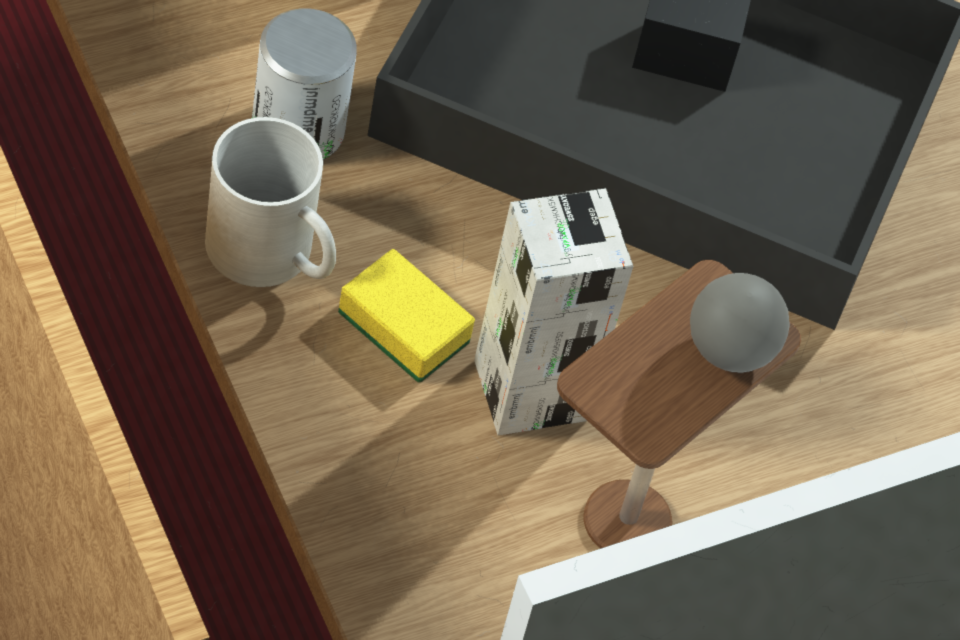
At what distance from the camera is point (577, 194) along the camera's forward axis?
2.131m

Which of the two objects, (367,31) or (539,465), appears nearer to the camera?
(539,465)

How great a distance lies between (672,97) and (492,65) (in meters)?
0.149

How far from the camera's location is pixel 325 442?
223.1 centimetres

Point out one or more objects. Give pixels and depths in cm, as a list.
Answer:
- mug [266,228]: 223.8 cm
- box [549,304]: 211.6 cm

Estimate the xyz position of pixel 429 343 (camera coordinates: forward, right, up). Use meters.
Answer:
(2.252, -0.038, -0.018)

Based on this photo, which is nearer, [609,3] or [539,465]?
[539,465]

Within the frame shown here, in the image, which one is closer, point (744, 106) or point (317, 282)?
point (317, 282)

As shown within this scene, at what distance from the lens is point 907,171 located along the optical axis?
244.6 cm

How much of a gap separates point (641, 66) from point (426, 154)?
0.206 metres

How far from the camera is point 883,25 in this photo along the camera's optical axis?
250.0 centimetres

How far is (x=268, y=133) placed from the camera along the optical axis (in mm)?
2271

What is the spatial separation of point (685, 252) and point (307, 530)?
386mm

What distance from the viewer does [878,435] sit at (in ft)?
7.538

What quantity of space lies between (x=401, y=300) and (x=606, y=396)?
0.296m

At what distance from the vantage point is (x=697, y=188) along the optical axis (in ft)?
7.889

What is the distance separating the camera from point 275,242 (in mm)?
2255

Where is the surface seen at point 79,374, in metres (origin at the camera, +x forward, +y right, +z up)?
(1.872, -0.249, -0.034)
